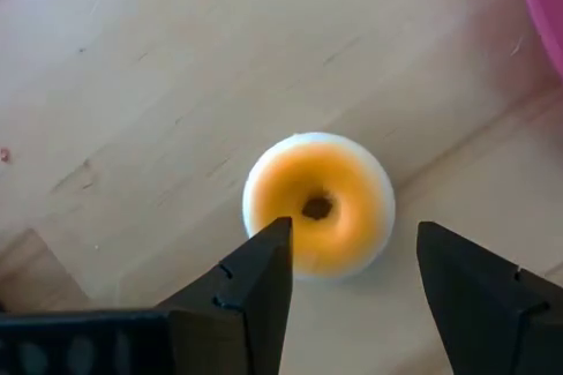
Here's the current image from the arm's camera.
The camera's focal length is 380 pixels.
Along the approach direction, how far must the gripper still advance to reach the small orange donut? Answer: 2.1 cm
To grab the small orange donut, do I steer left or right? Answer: left
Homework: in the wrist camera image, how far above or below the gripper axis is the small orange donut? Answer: 1.0 cm up
